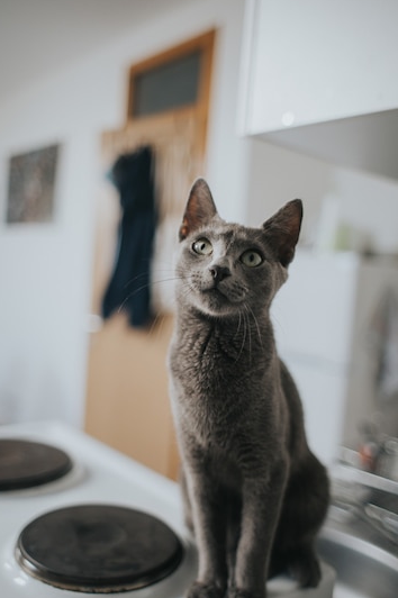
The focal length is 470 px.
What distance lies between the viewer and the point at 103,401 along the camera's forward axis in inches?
93.4

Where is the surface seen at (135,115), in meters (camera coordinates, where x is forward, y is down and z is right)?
(2.79, -1.07, -0.37)

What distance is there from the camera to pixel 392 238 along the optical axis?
2258mm

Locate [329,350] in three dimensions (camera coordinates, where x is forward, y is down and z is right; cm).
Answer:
(189, 21, 52)

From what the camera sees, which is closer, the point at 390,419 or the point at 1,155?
the point at 390,419

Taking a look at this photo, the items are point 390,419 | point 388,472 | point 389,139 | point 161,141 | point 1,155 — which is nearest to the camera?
point 389,139

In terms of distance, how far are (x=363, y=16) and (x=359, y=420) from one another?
1.65 meters

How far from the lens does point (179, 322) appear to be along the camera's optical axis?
0.59 meters

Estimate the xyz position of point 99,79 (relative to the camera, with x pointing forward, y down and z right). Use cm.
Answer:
(315, -144, -66)

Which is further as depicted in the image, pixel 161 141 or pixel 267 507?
pixel 161 141

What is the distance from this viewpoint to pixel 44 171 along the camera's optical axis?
146 inches

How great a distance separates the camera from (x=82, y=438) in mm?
1021

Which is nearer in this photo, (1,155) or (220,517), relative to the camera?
(220,517)

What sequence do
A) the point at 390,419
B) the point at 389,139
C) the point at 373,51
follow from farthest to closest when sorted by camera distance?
the point at 390,419 → the point at 389,139 → the point at 373,51

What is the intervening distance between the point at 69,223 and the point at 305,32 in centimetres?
302

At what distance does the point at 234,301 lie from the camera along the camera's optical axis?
513 mm

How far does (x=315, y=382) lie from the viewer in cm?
191

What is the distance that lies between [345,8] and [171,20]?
2.40m

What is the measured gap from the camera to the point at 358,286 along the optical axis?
6.11 ft

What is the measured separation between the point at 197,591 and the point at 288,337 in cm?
145

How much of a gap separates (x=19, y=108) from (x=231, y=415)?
4240mm

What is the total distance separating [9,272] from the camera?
413cm

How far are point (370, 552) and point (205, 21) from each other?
96.8 inches
